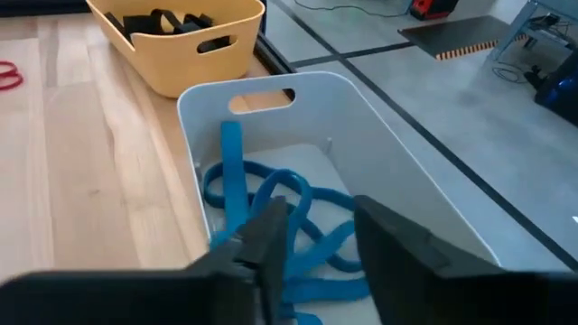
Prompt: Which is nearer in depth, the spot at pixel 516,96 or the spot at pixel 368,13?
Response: spot at pixel 516,96

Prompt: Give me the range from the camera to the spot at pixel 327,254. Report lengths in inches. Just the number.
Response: 8.3

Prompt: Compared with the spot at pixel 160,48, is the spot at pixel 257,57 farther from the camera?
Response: yes

